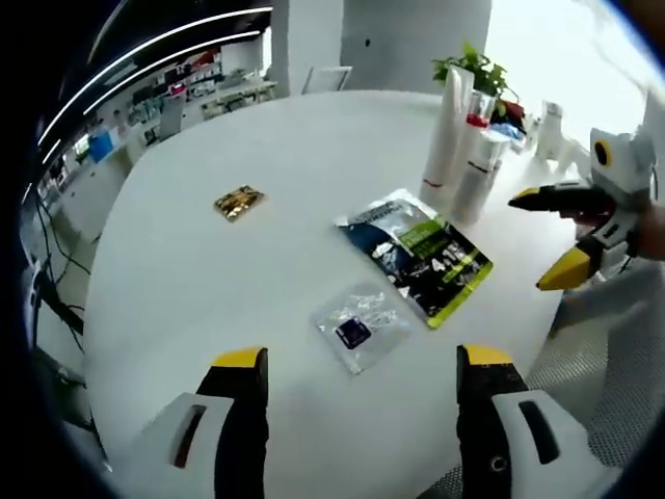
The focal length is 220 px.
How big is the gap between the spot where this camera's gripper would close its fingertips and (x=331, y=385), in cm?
5.3

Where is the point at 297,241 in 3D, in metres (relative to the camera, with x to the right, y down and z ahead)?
(-0.062, -0.015, 0.232)

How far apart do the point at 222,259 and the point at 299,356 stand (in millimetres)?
137

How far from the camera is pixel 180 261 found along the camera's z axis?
0.668 feet

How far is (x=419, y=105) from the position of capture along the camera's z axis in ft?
2.590

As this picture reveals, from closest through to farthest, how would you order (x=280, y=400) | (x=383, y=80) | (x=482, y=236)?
(x=280, y=400) → (x=482, y=236) → (x=383, y=80)

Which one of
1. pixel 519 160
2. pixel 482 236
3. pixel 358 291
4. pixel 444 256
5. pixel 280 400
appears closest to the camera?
pixel 280 400

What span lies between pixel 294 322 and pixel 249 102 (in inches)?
162.23

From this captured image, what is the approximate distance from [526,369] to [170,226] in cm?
47.9

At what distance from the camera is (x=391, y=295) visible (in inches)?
7.73

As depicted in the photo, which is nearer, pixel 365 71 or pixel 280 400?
pixel 280 400

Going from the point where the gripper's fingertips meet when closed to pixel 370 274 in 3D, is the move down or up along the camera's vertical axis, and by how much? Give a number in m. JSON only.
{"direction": "up", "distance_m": 0.032}

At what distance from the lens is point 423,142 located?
44.7 cm

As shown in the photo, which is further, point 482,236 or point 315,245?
point 482,236

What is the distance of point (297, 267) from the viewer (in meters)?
0.210

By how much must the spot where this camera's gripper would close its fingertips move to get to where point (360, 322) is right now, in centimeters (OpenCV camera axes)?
(0.7, 0.6, 5.4)

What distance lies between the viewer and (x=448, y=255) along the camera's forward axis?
0.227 m

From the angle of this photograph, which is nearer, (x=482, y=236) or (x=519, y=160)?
(x=482, y=236)

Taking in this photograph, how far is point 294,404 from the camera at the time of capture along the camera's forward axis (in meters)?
0.131

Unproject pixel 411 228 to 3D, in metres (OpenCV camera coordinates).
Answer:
(0.066, -0.032, 0.248)

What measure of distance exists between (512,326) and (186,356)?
0.317 metres

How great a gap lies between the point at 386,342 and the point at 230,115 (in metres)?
0.956

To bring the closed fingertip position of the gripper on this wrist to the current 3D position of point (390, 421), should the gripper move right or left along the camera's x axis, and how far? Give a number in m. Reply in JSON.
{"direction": "right", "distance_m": 0.028}

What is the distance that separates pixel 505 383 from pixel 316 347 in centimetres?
13.7

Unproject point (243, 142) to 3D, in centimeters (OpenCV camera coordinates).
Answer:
(-26.2, -26.5, 42.0)

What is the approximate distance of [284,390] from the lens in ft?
0.452

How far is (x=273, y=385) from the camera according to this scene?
0.139 metres
